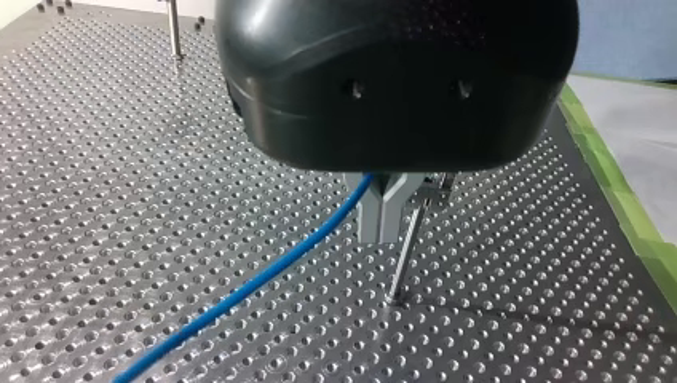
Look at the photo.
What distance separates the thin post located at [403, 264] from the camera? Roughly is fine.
Roughly 15 inches from the viewpoint.
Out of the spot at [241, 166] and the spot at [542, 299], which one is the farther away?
The more distant is the spot at [241, 166].
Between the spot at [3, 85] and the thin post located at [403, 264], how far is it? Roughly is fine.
My estimate is 21 inches.
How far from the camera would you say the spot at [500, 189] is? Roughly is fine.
I'd say 21 inches.
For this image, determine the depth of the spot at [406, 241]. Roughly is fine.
Maybe 14 inches.
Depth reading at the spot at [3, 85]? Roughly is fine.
It's 23 inches away.
